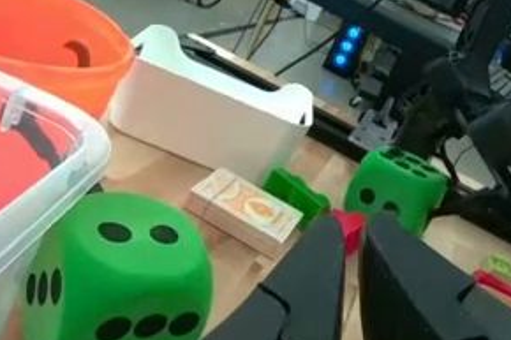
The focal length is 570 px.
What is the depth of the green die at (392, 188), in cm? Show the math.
Real span ~ 8.5 cm
Edges: (356, 170), (433, 209)
Span in pixels = sqrt((433 - 356)**2 + (209 - 170)**2) = 86 px
Depth = focal length * real span / span in pixels = 570 * 8.5 / 86 = 56.3 cm
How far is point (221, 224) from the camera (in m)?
0.486
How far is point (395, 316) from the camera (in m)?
0.076
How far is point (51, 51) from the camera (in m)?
0.428
